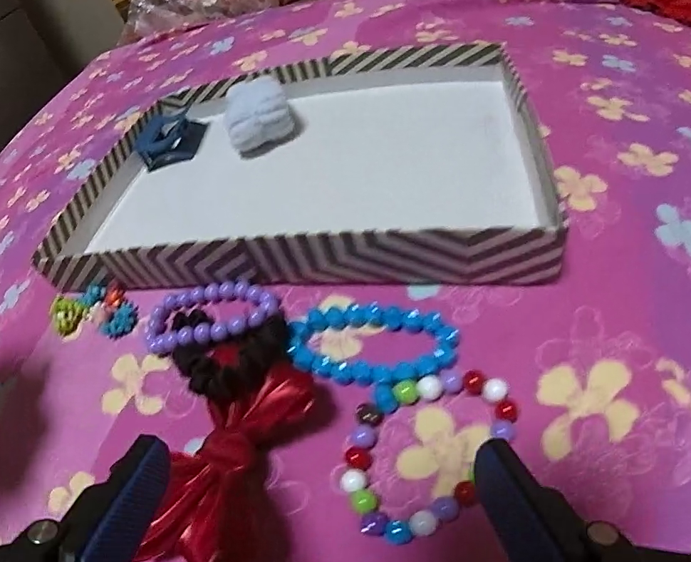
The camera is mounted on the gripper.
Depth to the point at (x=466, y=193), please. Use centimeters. About 24.2 cm.
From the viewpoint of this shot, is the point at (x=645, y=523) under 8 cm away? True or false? False.
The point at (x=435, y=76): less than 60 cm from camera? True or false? True.
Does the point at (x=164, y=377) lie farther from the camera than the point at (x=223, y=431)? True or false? True.
